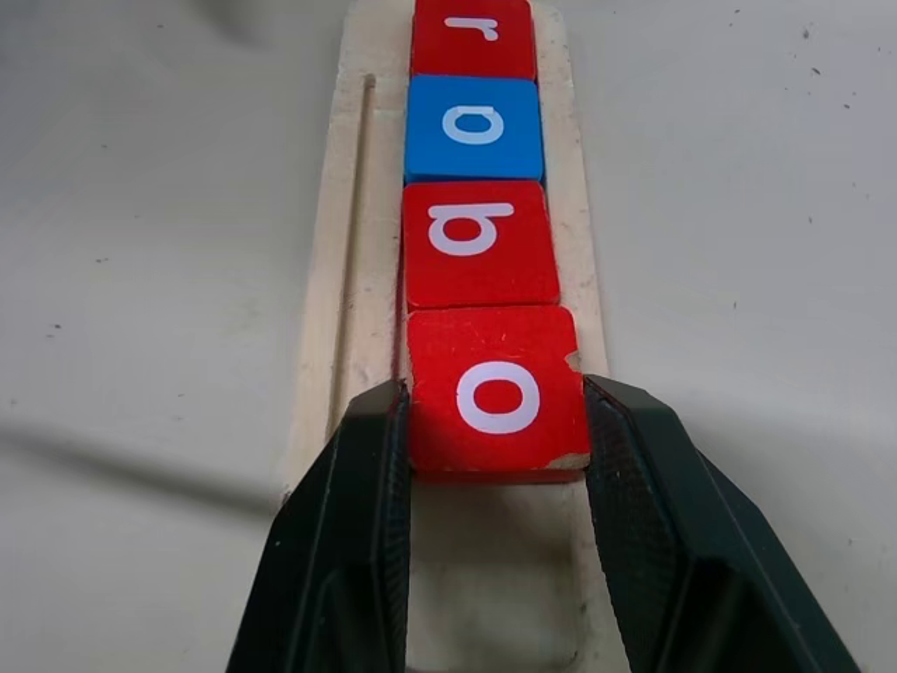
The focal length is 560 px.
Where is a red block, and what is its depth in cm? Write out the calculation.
Location: (478, 237)
Edge pixels: (403, 246), (550, 240)
Size in pixels = sqrt((550 - 403)^2 + (246 - 240)^2) = 147 px
Real size ≈ 2.9 cm
Distance = focal length * real size / size in pixels = 560 * 2.9 / 147 = 11.0 cm
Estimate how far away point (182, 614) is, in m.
0.089
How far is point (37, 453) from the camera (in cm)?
10.0
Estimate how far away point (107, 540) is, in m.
0.094
